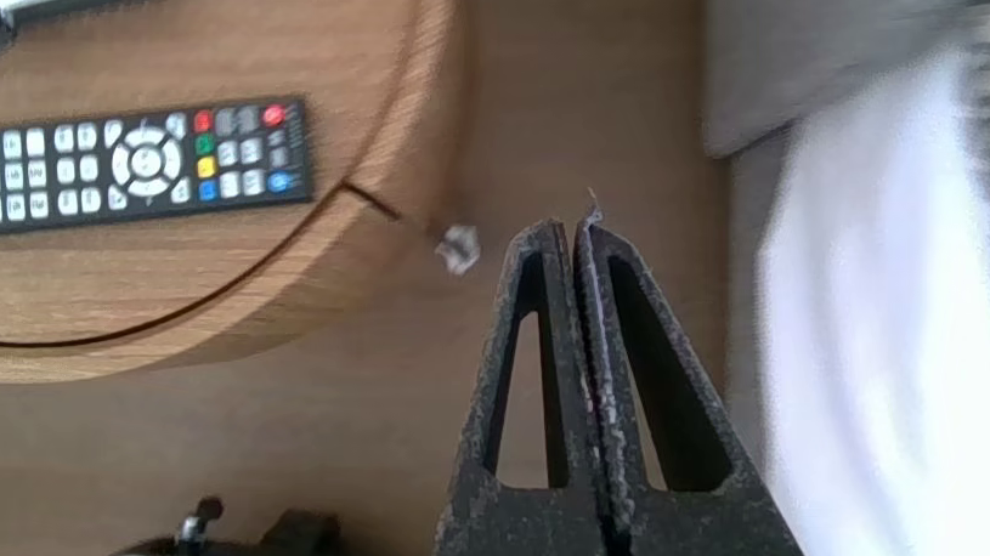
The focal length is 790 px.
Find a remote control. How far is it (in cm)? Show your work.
Position in the image: (193, 160)
Opposite edges: (102, 117), (113, 222)
Size in the image = sqrt((113 - 102)^2 + (222 - 117)^2) = 106 px
Actual size: about 5.4 cm
Depth = focal length * actual size / size in the image = 790 * 5.4 / 106 = 40.2 cm
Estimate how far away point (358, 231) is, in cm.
39.4
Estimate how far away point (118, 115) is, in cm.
39.2
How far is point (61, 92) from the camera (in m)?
0.401
